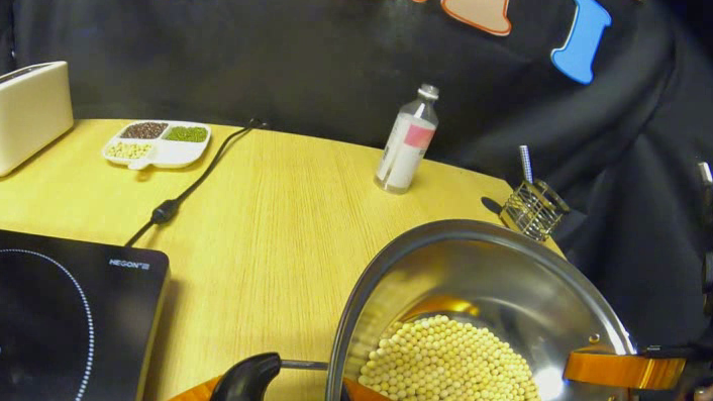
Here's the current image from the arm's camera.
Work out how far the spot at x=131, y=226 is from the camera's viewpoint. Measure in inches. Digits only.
11.2
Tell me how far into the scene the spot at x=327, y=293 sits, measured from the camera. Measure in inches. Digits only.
11.8
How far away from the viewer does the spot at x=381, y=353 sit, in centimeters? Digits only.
17.1
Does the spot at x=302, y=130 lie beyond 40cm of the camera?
yes
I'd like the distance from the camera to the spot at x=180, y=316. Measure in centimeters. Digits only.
22.3
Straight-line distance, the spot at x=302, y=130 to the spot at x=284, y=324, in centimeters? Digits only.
45.1
